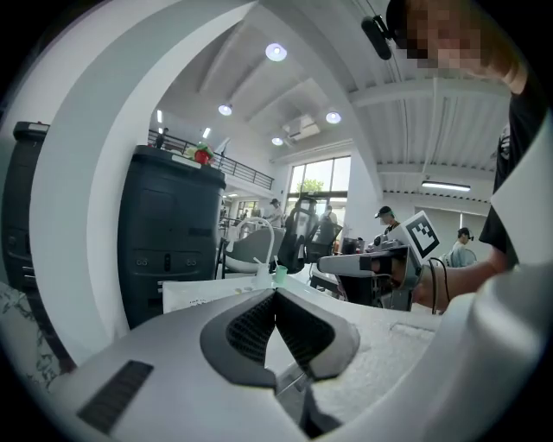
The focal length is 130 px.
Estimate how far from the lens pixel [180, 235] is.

1.7 feet or so.

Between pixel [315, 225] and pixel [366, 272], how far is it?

4.9 feet or so.

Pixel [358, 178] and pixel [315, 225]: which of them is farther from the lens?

Pixel [358, 178] is more distant.

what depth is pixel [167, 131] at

I'd say 12.2 feet.

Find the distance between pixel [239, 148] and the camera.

18.7 feet or so.

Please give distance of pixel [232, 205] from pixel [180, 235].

20.9 feet or so.

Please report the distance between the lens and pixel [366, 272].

About 0.5 feet.

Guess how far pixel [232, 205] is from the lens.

21.6 feet.

